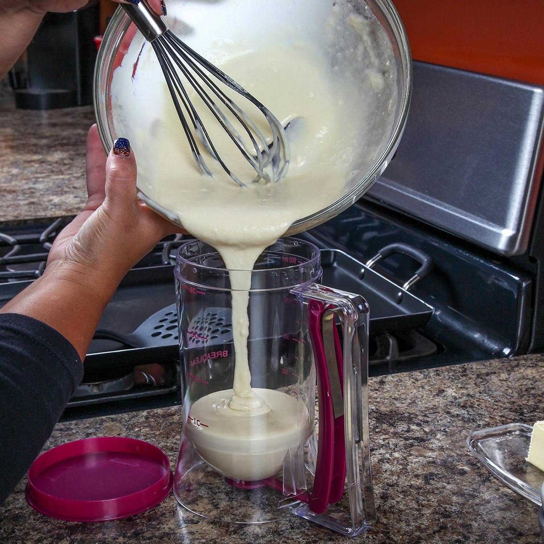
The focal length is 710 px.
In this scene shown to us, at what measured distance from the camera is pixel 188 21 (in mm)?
612

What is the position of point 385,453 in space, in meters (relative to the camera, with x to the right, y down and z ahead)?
(0.11, 0.17, 0.68)

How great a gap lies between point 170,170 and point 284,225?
115mm

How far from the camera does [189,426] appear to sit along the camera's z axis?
0.61 m

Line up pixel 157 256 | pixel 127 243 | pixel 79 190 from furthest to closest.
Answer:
pixel 79 190 → pixel 157 256 → pixel 127 243

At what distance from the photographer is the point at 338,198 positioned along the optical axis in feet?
2.06

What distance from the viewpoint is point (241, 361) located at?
1.92 ft

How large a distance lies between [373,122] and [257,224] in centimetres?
14

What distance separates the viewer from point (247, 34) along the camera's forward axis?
62 centimetres

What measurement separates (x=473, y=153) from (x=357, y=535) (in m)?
0.56

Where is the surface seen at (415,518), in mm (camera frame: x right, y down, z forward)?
(118, 201, 583)

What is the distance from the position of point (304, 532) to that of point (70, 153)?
1.57m

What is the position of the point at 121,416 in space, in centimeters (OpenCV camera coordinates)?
(-16, 15, 74)

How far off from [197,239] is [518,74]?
1.64 ft

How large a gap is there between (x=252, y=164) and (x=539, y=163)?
0.43m

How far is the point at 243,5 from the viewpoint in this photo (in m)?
0.61

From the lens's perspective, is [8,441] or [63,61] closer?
[8,441]

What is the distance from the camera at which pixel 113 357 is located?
0.82m

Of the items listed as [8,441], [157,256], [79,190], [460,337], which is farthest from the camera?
[79,190]

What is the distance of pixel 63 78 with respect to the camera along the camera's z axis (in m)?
2.60

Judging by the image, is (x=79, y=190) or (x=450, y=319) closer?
(x=450, y=319)

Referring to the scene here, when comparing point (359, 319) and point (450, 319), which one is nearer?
point (359, 319)

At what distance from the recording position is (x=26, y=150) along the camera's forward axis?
195 cm
